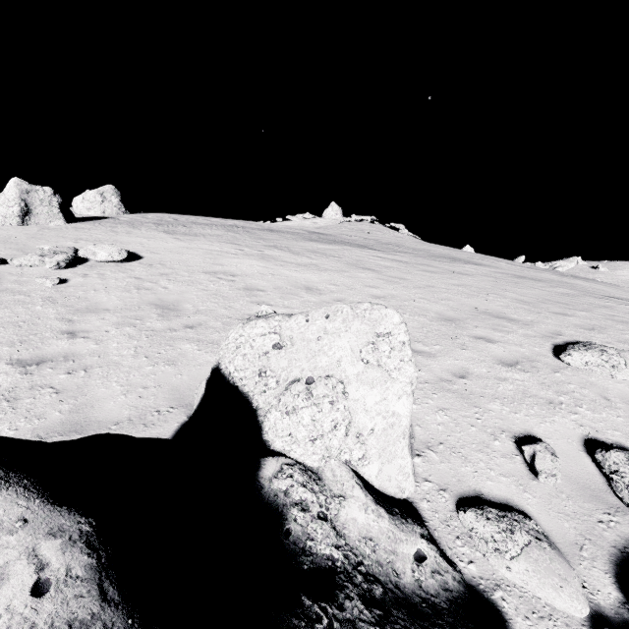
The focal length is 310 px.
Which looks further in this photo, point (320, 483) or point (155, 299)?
point (155, 299)

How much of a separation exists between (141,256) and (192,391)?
30.6ft

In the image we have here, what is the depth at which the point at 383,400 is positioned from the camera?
3.56 meters

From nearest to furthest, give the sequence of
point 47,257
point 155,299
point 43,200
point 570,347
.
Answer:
point 570,347 < point 155,299 < point 47,257 < point 43,200

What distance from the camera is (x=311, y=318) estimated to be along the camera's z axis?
4.02m

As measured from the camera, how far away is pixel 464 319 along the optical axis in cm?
866

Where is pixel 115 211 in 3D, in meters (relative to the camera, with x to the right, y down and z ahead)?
(-14.50, -7.48, 22.91)

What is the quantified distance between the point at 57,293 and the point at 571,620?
11301 mm

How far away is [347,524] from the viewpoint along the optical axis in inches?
111

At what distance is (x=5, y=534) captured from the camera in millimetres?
1162

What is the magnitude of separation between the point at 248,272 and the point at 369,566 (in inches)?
388

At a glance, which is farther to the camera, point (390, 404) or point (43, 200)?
point (43, 200)

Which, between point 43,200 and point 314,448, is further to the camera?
point 43,200

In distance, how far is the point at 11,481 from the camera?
127 centimetres

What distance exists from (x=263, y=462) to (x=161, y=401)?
2623 millimetres

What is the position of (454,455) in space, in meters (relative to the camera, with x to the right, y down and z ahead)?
(1.93, 1.94, 4.33)

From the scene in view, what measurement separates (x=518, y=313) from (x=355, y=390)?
8.34 m

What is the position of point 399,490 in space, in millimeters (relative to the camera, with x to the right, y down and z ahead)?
(976, 2026, 3611)

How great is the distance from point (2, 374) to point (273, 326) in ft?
16.3

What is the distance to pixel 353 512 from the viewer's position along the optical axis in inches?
115

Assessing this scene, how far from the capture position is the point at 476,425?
16.0 ft

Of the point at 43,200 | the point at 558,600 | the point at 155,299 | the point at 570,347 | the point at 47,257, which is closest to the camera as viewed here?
the point at 558,600

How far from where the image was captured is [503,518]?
3418 mm
